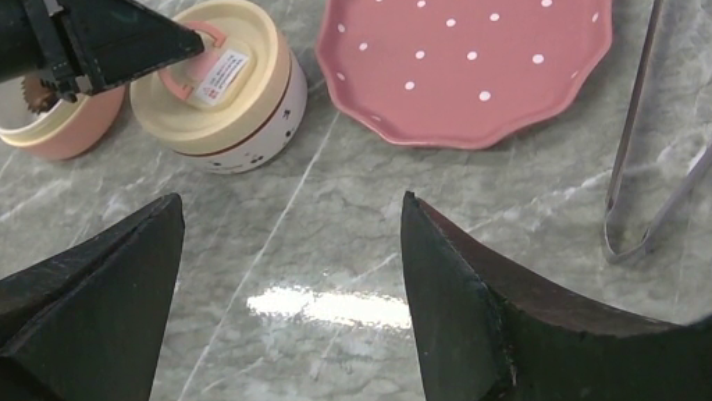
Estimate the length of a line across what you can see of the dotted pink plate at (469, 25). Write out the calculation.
Physical size ≈ 18.9 cm
Opposite edges: (323, 27), (611, 27)
Size in the image = 611 − 323 = 288 px
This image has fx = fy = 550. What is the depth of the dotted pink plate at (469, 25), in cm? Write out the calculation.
Distance = focal length × physical size / size in the image = 550 × 18.9 / 288 = 36.1 cm
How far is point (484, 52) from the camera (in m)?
0.364
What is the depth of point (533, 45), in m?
0.352
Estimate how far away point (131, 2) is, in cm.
33.4
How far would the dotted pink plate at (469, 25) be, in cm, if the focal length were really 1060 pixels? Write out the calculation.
Distance = focal length × physical size / size in the image = 1060 × 18.9 / 288 = 69.6 cm
